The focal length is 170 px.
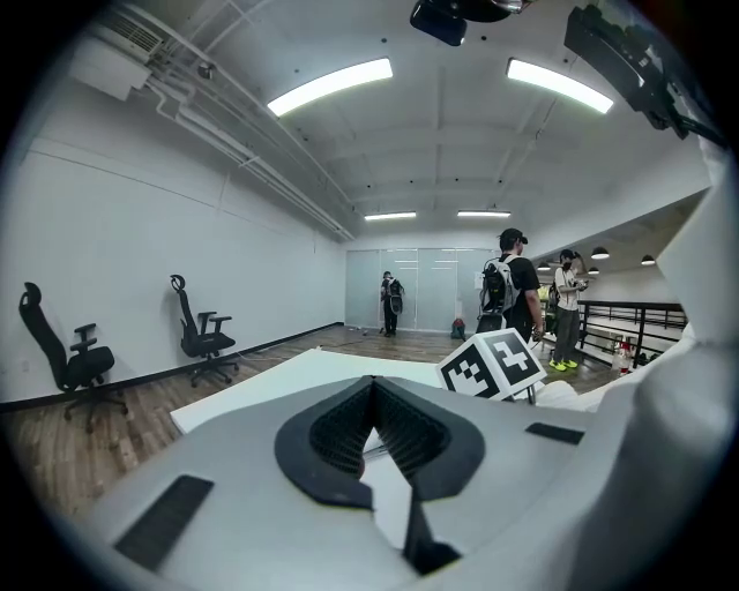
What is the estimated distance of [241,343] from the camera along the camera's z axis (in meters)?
2.199

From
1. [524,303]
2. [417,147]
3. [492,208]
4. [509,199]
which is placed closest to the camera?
[524,303]

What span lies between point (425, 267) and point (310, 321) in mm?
3261

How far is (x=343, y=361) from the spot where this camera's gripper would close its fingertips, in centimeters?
59.2

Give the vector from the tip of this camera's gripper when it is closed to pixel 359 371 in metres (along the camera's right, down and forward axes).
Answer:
(-0.047, 0.216, 0.465)

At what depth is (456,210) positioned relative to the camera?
4.368m

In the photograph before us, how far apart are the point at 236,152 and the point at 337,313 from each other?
426.1 cm

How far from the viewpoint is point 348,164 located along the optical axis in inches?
122.58

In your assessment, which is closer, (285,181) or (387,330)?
(285,181)

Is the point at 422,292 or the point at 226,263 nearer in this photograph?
the point at 226,263

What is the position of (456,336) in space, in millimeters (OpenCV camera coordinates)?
(2065, 1029, 3881)

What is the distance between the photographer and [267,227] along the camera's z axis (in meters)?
2.631

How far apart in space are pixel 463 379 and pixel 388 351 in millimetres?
2964

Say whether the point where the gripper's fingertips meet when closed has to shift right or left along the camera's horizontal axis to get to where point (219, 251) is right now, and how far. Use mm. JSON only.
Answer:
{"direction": "left", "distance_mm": 2034}

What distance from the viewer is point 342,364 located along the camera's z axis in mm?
631

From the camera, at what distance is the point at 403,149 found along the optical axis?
2637 millimetres

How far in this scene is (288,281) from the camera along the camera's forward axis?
10.399ft

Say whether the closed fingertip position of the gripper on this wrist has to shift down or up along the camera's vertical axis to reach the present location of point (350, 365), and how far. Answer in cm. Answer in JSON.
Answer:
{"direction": "down", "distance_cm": 21.5}

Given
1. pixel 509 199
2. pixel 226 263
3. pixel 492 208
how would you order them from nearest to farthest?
pixel 226 263, pixel 509 199, pixel 492 208

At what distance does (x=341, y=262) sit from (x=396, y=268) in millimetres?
1664

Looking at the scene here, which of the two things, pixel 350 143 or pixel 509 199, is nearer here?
pixel 350 143

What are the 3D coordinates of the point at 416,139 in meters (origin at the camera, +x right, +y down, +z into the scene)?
(0.769, -2.627, 2.323)

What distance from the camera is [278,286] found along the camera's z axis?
9.668ft

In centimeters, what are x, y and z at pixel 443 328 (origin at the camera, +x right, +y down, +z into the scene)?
(194.9, 92.4, 439.1)

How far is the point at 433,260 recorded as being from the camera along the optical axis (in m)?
4.523

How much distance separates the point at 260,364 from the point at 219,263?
1.463m

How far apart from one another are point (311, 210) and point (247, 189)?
4.247 ft
